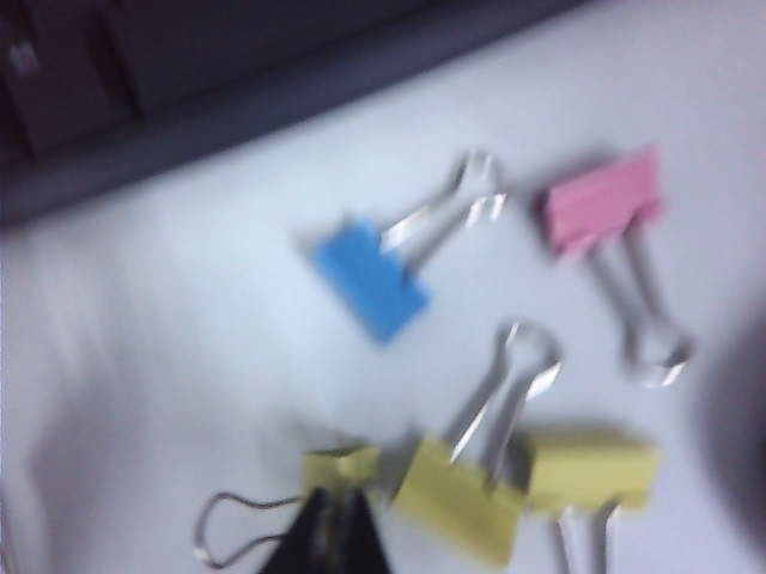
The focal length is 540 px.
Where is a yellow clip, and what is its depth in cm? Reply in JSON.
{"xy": [339, 471], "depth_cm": 11.2}
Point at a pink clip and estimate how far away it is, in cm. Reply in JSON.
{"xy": [594, 206], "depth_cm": 12.0}
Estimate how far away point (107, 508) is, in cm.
12.1
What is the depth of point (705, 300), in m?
0.124
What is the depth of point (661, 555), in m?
0.117
